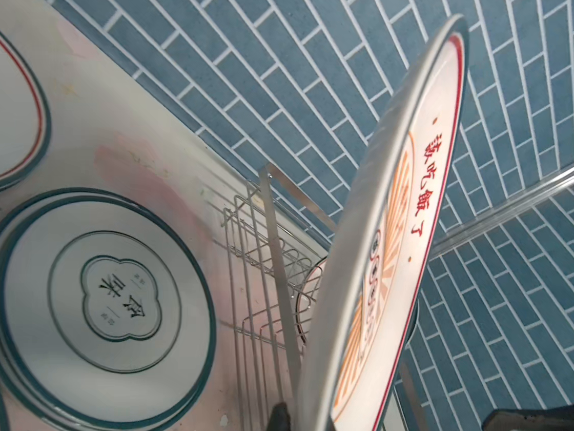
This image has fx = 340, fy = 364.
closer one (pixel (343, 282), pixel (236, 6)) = pixel (343, 282)
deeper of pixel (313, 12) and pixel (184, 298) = pixel (313, 12)
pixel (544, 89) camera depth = 0.65m
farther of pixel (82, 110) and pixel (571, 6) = pixel (571, 6)
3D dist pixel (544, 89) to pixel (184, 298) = 0.74m
